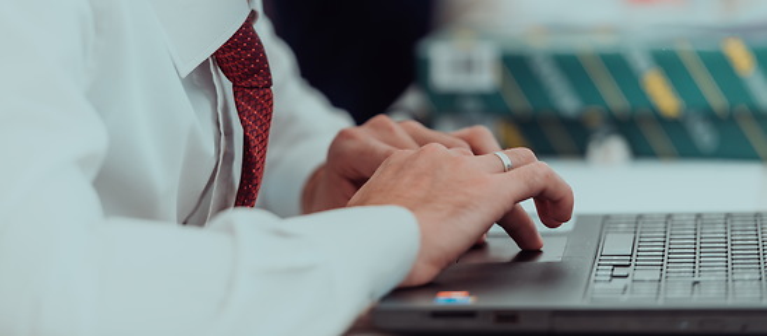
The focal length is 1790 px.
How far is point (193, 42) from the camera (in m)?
1.69
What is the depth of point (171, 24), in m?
1.68
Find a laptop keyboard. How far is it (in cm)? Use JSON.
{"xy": [680, 258], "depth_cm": 152.4}
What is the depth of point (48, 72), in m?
1.42
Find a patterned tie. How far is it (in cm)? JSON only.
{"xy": [249, 102], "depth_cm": 175.5}
